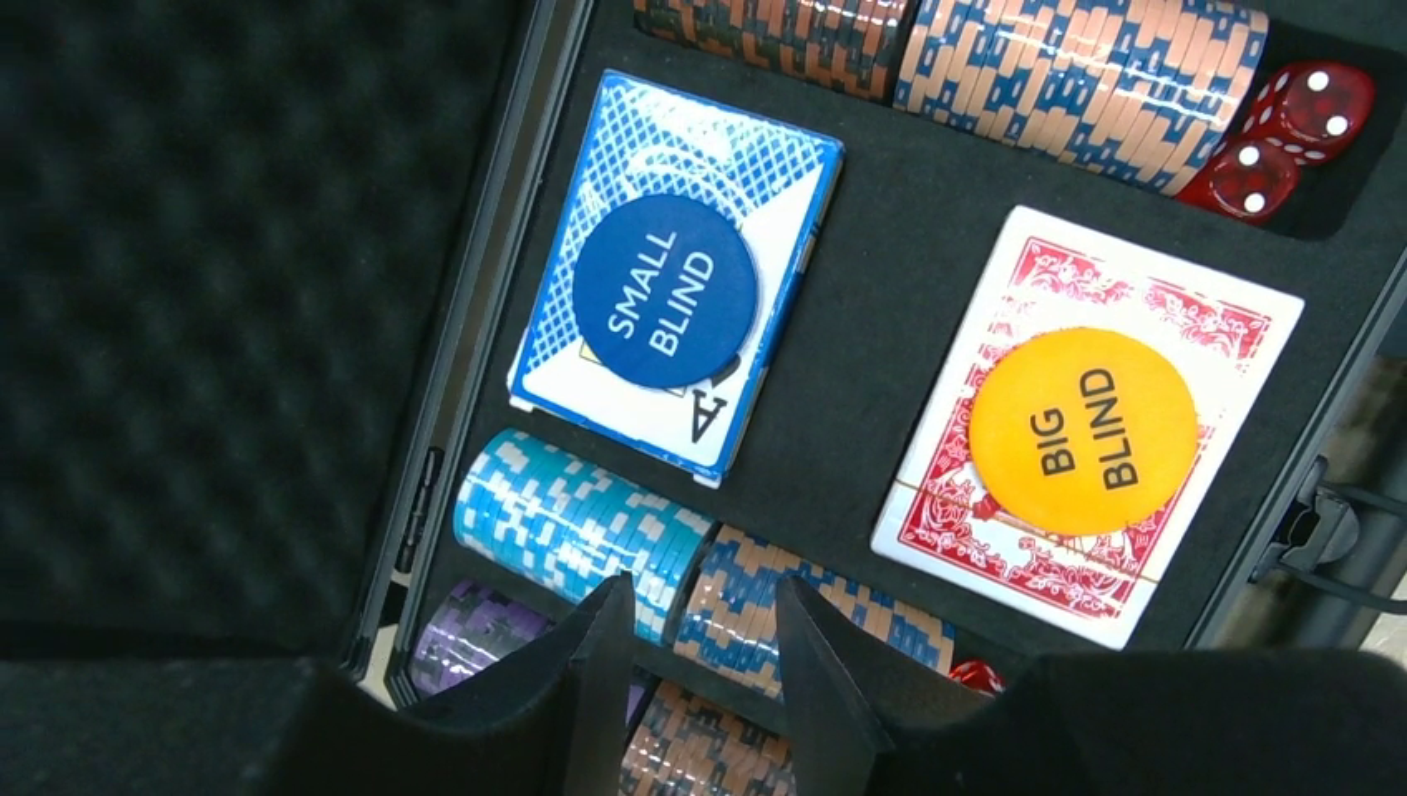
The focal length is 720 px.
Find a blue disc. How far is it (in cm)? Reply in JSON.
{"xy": [666, 272], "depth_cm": 18.2}
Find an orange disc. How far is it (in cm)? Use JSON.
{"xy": [1082, 435], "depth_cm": 16.5}
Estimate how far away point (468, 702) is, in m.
0.074
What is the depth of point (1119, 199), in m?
0.165
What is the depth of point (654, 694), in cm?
20.7
